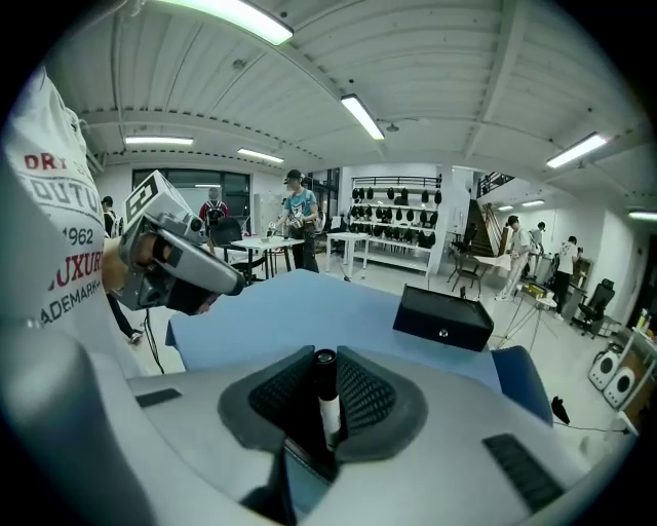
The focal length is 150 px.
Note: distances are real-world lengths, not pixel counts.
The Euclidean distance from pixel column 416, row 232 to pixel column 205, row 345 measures 3.45 meters.
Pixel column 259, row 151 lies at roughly 2.65 meters from the camera.
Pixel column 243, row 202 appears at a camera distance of 3.96 meters.
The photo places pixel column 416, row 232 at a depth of 2.89 meters.
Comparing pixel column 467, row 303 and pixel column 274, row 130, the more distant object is pixel column 274, row 130.
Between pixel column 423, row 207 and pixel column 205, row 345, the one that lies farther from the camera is pixel column 423, row 207.
